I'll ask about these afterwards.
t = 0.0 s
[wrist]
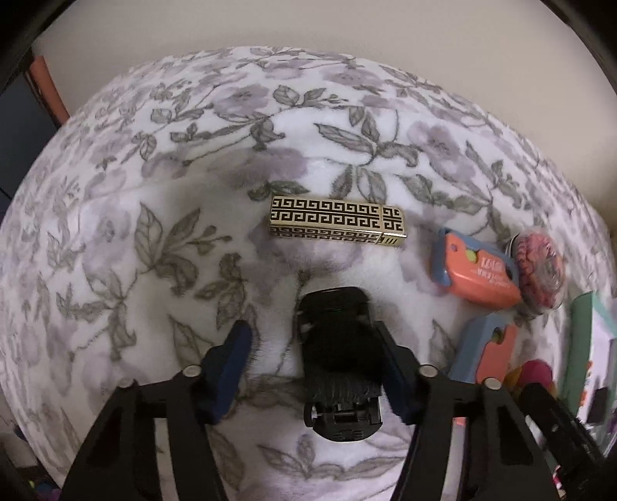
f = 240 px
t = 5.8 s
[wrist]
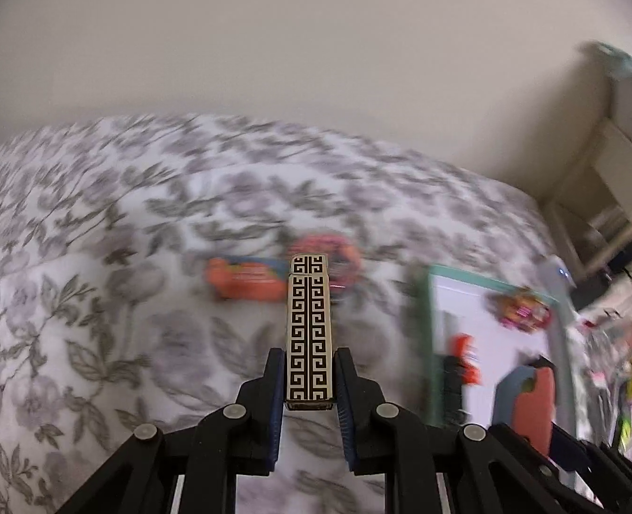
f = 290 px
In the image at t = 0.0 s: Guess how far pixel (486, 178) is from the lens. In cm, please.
Depth: 16.9 centimetres.
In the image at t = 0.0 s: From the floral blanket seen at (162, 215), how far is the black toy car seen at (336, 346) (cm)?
Roughly 14.3 centimetres in a straight line.
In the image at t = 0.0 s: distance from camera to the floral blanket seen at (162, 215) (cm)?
That's 14.3 centimetres.
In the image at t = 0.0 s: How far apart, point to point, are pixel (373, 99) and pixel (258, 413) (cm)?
About 28.9 centimetres.
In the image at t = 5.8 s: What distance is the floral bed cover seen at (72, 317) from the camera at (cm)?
The depth is 20.5 centimetres.
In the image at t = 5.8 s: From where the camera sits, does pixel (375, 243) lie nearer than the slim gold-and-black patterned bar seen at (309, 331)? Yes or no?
no
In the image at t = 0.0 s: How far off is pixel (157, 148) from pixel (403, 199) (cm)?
About 22.1 centimetres, straight-line.
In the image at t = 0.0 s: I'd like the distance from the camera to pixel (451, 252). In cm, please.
Looks like 11.9 centimetres.
